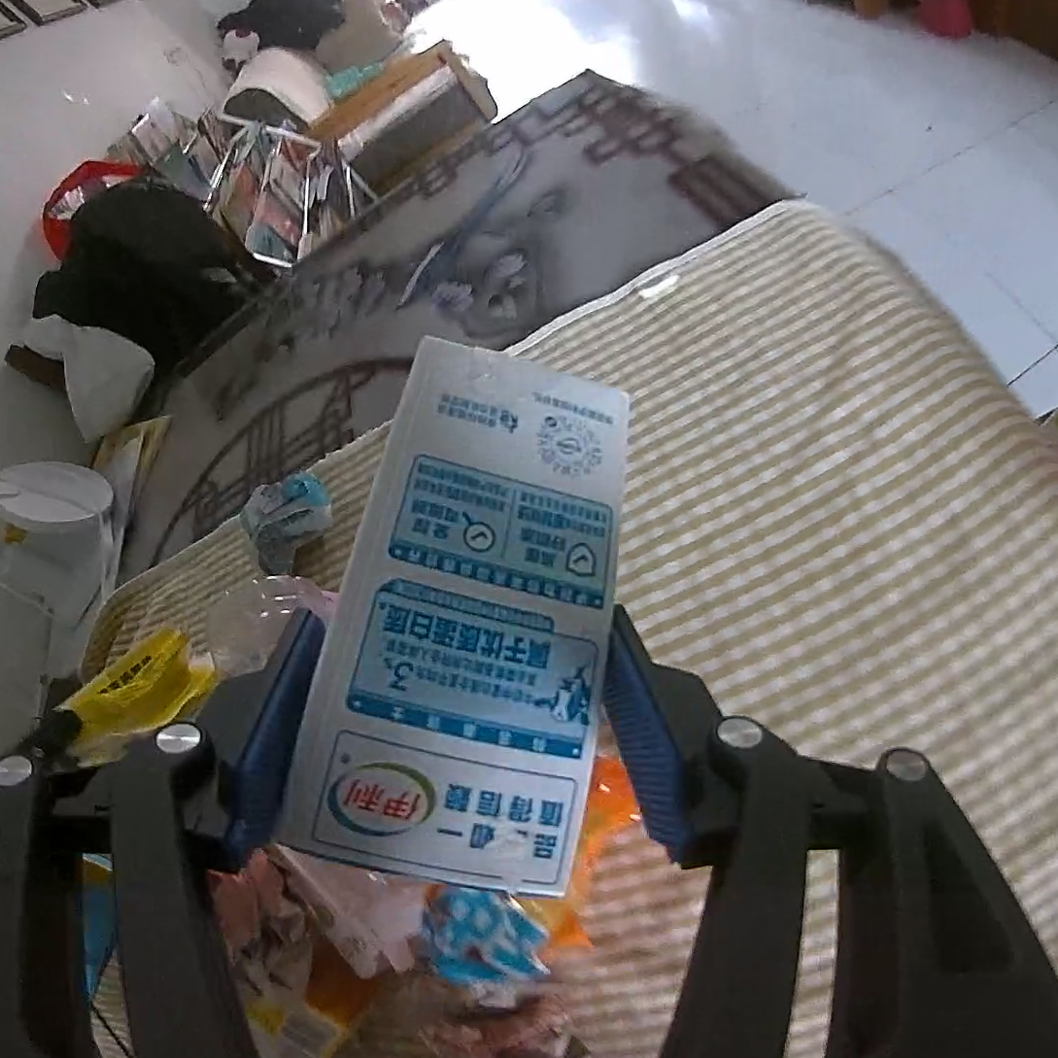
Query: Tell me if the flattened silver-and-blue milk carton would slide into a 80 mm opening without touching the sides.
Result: Yep
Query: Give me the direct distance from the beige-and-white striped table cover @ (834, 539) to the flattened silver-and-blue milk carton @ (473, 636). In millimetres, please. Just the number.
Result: 197
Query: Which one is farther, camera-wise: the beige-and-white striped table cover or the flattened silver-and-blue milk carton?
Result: beige-and-white striped table cover
